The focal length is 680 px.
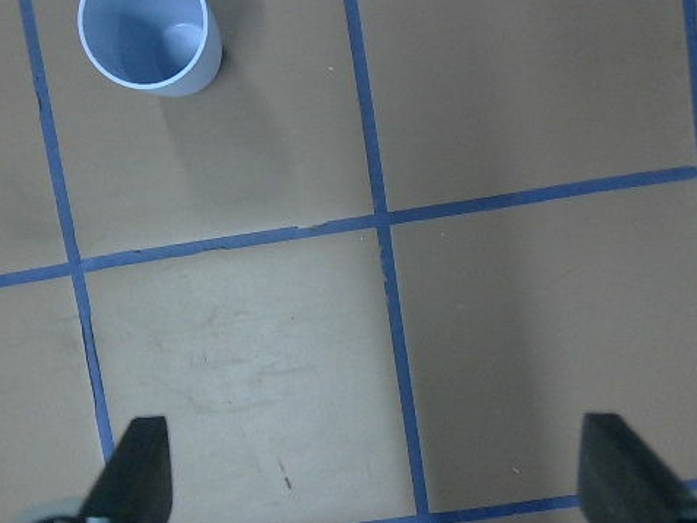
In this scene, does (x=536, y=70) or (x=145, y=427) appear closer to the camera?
(x=145, y=427)

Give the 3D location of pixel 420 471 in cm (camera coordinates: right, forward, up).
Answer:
(5.5, 52.1, -16.1)

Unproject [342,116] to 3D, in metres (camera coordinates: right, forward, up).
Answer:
(-0.005, 0.511, 0.109)

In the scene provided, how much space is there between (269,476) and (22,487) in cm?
19.6

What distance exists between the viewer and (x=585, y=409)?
518mm

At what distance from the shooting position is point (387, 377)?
1.700 feet

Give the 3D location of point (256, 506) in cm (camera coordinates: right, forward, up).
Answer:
(-7.2, 52.2, -19.0)

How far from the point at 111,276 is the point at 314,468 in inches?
8.49

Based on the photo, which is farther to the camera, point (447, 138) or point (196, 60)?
point (447, 138)

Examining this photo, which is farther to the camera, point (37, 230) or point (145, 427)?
point (37, 230)

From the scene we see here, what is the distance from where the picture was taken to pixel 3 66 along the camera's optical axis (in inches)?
20.07

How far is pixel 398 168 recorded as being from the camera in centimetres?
51.2

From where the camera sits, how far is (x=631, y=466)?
119 millimetres

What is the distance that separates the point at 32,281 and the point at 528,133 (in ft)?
1.294

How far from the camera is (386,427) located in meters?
0.520

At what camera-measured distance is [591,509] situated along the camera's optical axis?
135 millimetres

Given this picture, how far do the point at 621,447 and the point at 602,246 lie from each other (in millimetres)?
417

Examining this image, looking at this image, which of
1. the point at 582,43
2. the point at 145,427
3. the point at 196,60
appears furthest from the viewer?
the point at 582,43

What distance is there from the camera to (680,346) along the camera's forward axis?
51.7 centimetres

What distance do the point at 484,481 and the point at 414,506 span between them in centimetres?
5.7

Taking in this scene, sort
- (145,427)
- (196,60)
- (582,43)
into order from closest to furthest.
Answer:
(145,427) → (196,60) → (582,43)

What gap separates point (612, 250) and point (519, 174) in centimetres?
9.0

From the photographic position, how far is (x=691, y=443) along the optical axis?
1.704 feet
